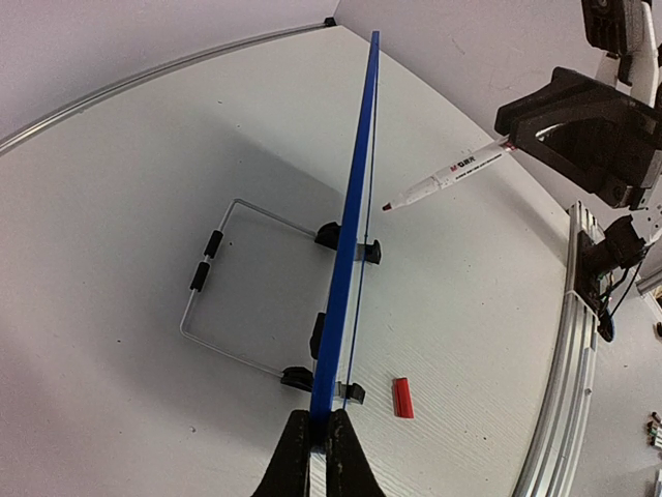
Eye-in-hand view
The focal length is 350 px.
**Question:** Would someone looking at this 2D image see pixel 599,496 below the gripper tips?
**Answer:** Yes

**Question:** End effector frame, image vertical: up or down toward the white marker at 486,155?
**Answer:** Up

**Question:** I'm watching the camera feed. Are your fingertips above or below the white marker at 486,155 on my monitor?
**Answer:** Below

